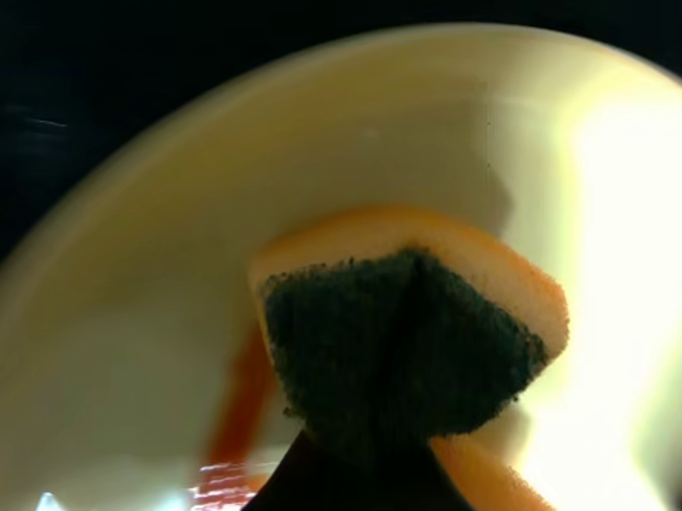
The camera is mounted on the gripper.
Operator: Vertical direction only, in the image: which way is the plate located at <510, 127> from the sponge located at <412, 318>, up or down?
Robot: up
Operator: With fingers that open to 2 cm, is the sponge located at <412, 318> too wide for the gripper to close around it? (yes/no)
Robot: Yes
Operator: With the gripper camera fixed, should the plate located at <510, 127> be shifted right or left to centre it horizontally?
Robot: left
